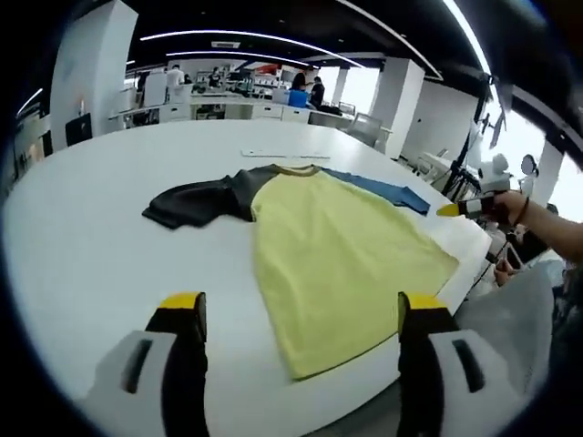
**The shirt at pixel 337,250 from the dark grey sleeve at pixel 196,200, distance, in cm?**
Roughly 23.6 cm in a straight line.

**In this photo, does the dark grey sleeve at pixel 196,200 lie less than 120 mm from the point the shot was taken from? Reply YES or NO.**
NO

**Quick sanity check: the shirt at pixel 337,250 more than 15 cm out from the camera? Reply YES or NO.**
YES

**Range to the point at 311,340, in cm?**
That's 16.2 cm.

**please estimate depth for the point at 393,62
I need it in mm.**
3039 mm from the camera.

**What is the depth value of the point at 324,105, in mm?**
I'd say 2666 mm.

